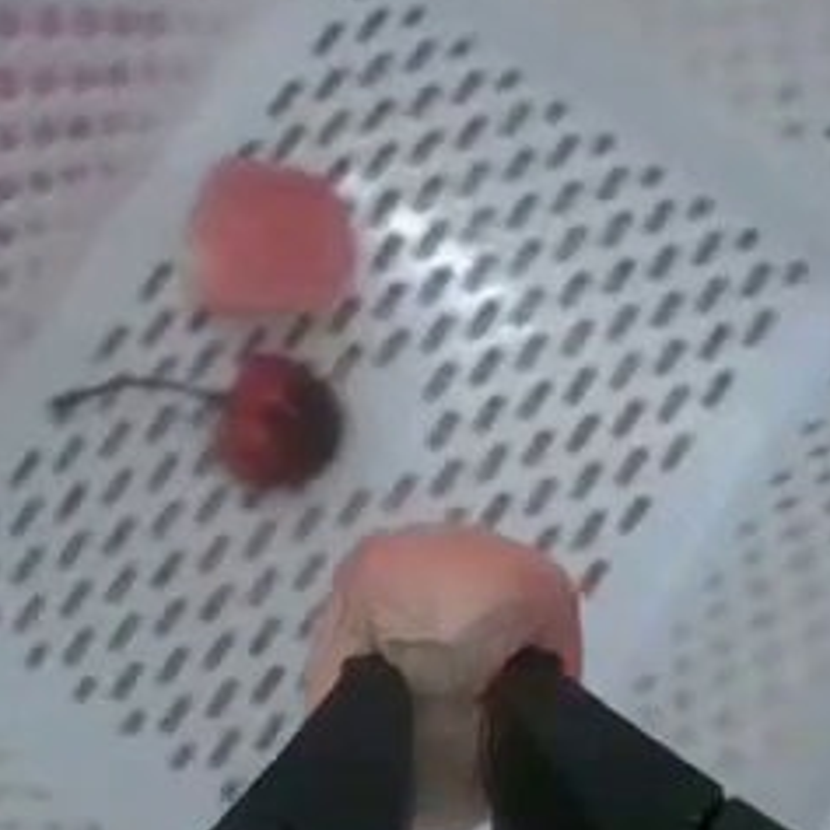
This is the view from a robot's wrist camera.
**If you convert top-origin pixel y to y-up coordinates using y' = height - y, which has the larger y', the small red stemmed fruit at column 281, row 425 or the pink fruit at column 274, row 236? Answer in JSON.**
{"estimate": "the pink fruit"}

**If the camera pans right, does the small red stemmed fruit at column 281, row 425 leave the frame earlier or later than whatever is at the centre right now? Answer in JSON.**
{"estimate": "earlier"}

